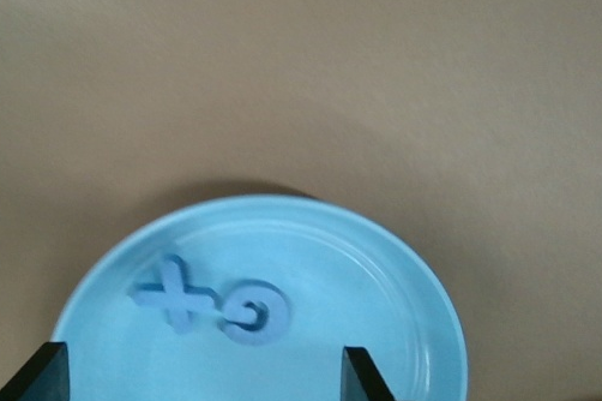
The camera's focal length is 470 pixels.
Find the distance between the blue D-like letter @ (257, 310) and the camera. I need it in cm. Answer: 22.3 cm
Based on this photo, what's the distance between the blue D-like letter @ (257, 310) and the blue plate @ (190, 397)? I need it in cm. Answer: 6.2 cm
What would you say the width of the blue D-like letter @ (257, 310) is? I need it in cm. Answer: 3.2 cm
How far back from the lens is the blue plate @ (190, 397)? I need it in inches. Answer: 9.4 in
